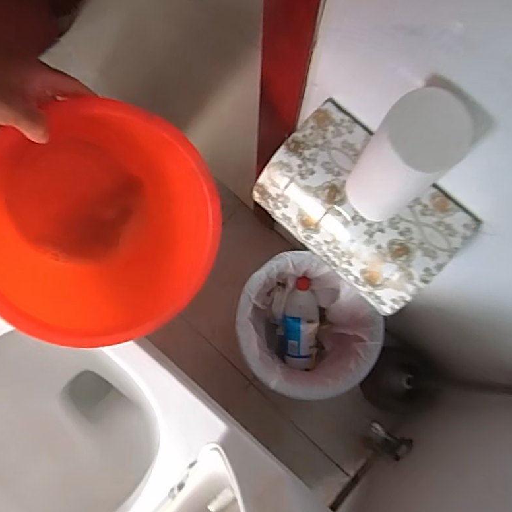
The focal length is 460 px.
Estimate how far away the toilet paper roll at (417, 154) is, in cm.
38.8
